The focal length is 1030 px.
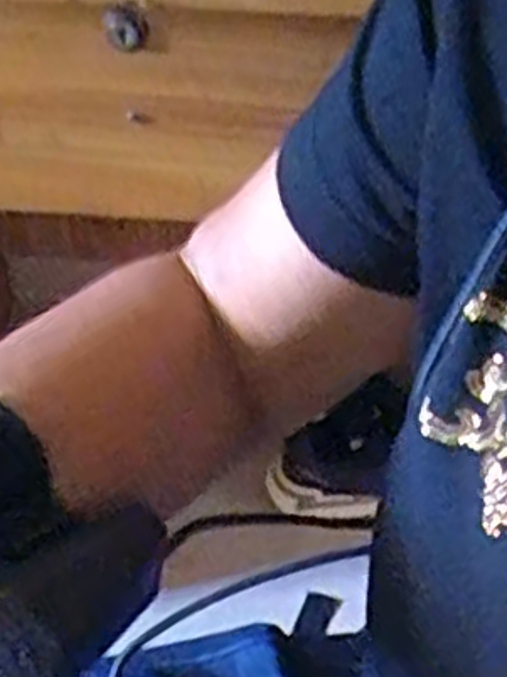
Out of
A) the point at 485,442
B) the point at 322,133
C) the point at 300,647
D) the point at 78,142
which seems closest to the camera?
the point at 485,442

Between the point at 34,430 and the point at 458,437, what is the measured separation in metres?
0.133

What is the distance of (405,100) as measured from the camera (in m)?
0.307

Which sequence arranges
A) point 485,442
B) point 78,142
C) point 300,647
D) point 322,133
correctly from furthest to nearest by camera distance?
point 78,142
point 300,647
point 322,133
point 485,442

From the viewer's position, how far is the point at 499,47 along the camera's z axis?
0.280 metres

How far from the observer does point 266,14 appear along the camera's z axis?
0.505 m

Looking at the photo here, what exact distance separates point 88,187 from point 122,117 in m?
0.052

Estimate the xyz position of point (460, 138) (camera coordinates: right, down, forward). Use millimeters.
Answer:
(59, -57, 295)

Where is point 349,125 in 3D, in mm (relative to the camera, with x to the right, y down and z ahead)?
(31, -67, 329)

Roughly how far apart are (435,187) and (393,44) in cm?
4.6

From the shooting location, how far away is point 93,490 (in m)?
0.337

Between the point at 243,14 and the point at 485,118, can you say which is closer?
the point at 485,118

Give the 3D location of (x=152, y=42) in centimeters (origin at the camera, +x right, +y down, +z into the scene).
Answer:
(-5.1, -14.9, 53.7)

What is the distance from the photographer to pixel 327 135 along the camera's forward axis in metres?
0.336

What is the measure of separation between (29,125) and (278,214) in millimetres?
269

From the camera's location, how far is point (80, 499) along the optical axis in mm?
331

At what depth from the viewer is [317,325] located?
365 millimetres

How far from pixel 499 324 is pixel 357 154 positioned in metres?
0.074

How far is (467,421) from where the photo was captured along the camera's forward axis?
11.53 inches

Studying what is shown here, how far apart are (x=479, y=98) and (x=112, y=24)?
0.950 feet

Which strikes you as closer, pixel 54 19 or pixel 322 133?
pixel 322 133

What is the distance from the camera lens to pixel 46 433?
0.331m

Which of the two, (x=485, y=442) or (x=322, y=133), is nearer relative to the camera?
(x=485, y=442)
